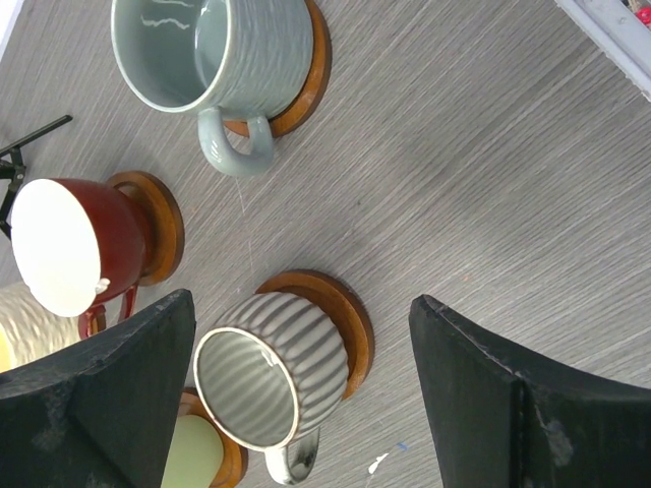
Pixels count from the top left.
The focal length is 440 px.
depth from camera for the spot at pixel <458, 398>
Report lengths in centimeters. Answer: 10.4
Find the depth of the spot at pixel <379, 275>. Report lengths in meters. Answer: 0.317
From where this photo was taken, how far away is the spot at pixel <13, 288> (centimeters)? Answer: 42.6
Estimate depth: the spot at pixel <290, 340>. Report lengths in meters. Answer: 0.270
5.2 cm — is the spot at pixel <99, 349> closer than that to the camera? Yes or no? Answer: No
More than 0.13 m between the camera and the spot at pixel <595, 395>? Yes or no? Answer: No
